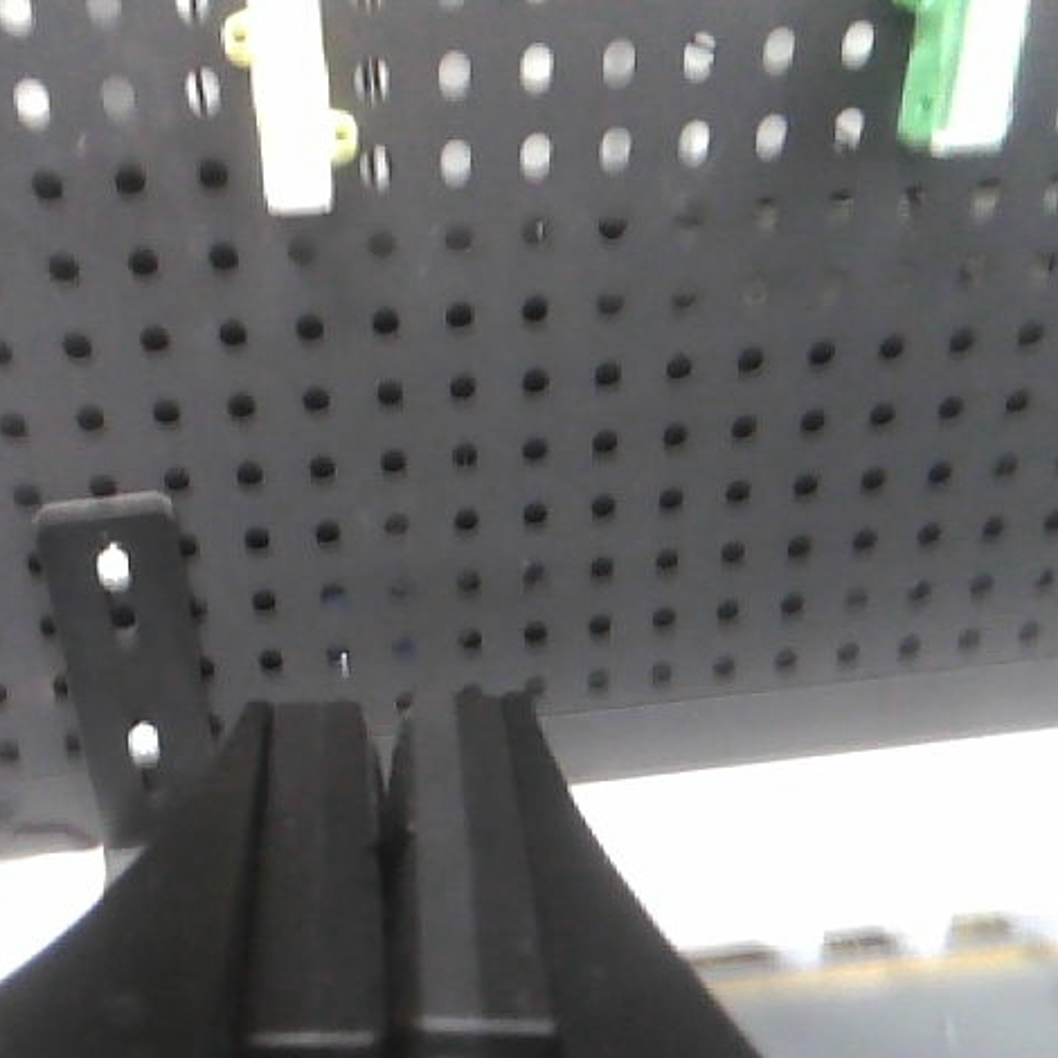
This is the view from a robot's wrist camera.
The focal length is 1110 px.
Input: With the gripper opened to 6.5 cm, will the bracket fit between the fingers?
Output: Yes
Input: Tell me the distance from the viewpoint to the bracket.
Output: 25.3 cm
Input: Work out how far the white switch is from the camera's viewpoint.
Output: 19.8 cm
